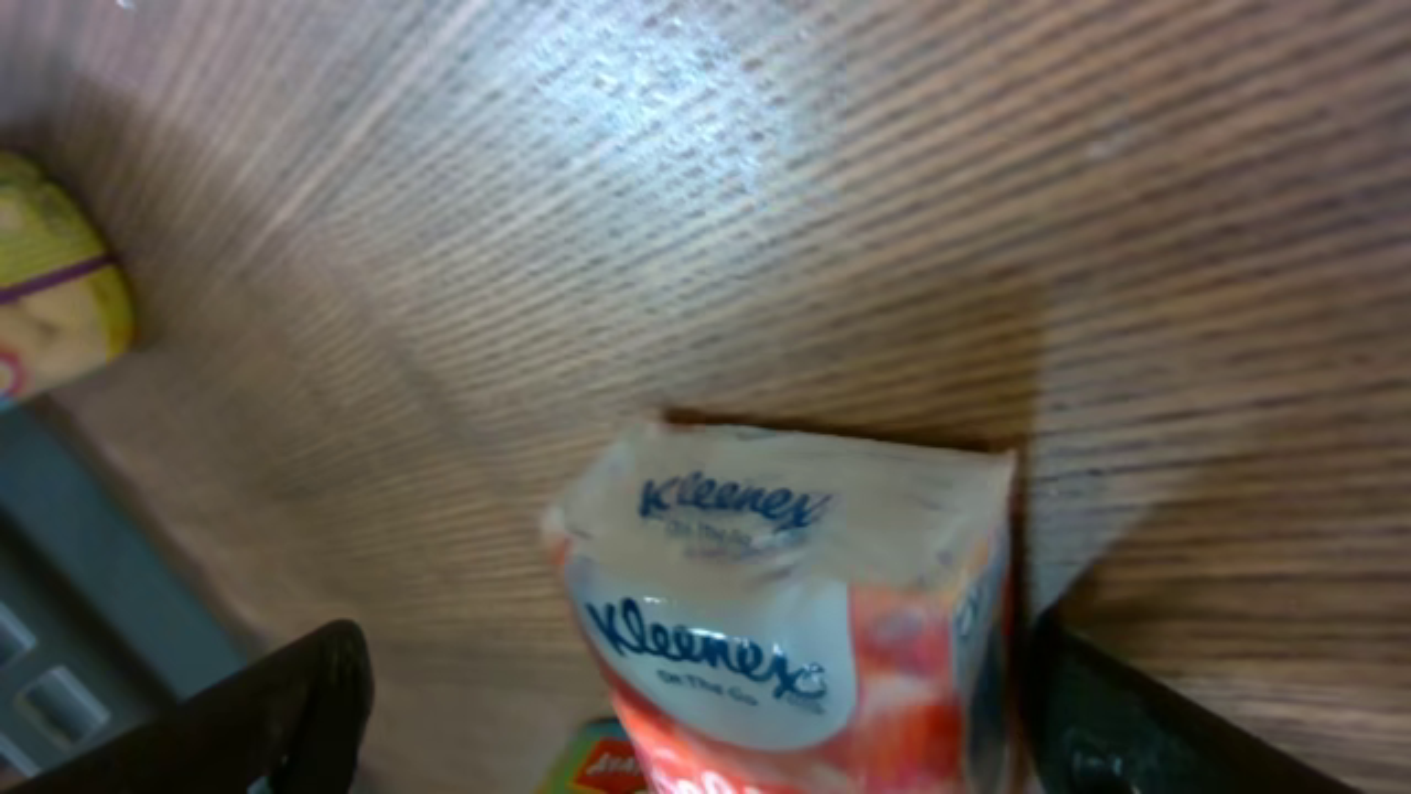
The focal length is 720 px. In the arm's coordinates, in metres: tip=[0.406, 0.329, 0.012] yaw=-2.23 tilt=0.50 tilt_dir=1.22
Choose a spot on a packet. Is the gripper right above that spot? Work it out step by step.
Packet: pixel (781, 561)
Spot straight below the gripper: (697, 658)
Error right in the image ≈ 0.012 m
Error up in the image ≈ 0.024 m
Image right, in the arm's axes = (cos(yaw), sin(yaw)) = (cos(-2.23), sin(-2.23)) = (-0.612, -0.790)
Image up, in the arm's axes = (-sin(yaw), cos(yaw)) = (0.790, -0.612)
Move = error right × image right + error up × image up = 0.012 × (-0.612, -0.790) + 0.024 × (0.790, -0.612) = (0.012, -0.024) m
Goal = tip + move = (0.406, 0.329) + (0.012, -0.024) = (0.418, 0.305) m
Length of the move = √(0.012² + (-0.024)²) = 0.027 m
Lined up (within 0.02 m)? 0.027 ≥ 0.02, so no
